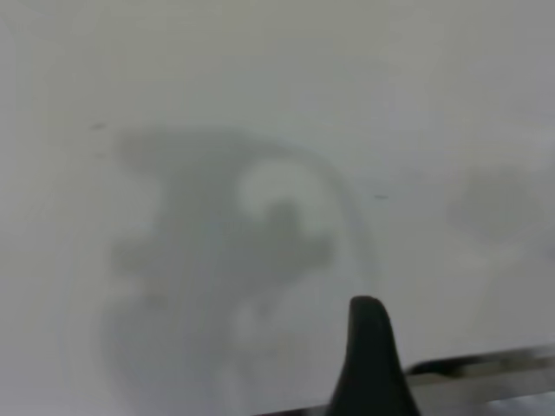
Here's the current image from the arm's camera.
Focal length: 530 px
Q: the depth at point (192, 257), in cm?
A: 39.7 cm
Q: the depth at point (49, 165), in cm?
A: 37.9 cm
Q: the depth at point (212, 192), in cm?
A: 39.3 cm
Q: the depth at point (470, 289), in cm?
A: 42.3 cm
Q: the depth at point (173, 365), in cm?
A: 40.3 cm
